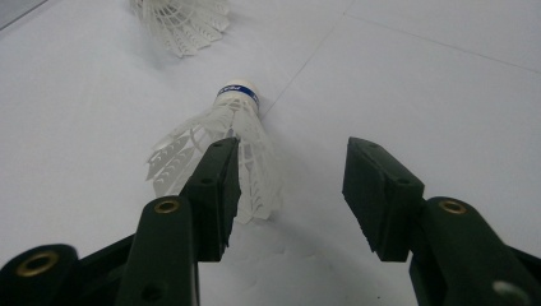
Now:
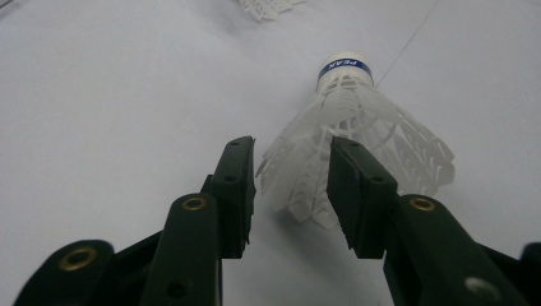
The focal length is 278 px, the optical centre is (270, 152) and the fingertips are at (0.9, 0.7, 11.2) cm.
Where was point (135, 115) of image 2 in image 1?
[71, 141]
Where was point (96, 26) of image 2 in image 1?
[44, 67]
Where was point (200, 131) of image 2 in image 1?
[126, 152]
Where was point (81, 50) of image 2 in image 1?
[28, 88]
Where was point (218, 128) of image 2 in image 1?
[141, 147]
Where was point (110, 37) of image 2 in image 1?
[55, 76]
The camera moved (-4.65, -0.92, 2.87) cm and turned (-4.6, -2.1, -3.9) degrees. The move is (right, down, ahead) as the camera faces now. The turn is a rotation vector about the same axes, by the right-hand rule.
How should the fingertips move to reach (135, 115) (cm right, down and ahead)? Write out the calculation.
Same point in image 1: (71, 141)
Lens distortion: small
Without the rotation = (71, 141) rotated by (4.6, 2.1, 3.9) degrees = (86, 106)
Shift in x = 86 − 135 = -49 px
Pixels from centre = 86 − 270 = -184 px
Depth = (focal length × move right − pixels from centre × move ahead) / shift = (278 × (-4.65) − (-184) × 2.87) / (-49) = (-1292.7 − (-528.08)) / (-49) = -764.62 / (-49) = 15.6 cm
Right of the camera = (x − centre x) × depth / focal length = (135 − 270) × 15.6 / 278 = -7.6 cm
Down from the camera = (y − centre y) × depth / focal length = (115 − 152) × 15.6 / 278 = -2.1 cm
Offset = (right, down, depth) − fingertips = (-7.6, -2.1, 15.6) − (0.9, 0.7, 11.2) = (-8.5, -2.8, 4.4) cm
Would closing now pinch that exact spot? no
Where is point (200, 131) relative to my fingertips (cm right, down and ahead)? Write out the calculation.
Same point in image 1: (126, 152)
Lens distortion: small
Without the rotation = (126, 152) rotated by (4.6, 2.1, 3.9) degrees = (139, 121)
Shift in x = 139 − 200 = -61 px
Pixels from centre = 139 − 270 = -131 px
Depth = (focal length × move right − pixels from centre × move ahead) / shift = (278 × (-4.65) − (-131) × 2.87) / (-61) = (-1292.7 − (-375.97)) / (-61) = -916.73 / (-61) = 15.0 cm
Right of the camera = (x − centre x) × depth / focal length = (200 − 270) × 15.0 / 278 = -3.8 cm
Down from the camera = (y − centre y) × depth / focal length = (131 − 152) × 15.0 / 278 = -1.1 cm
Offset = (right, down, depth) − fingertips = (-3.8, -1.1, 15.0) − (0.9, 0.7, 11.2) = (-4.7, -1.8, 3.8) cm
Would closing now pinch that exact spot? no
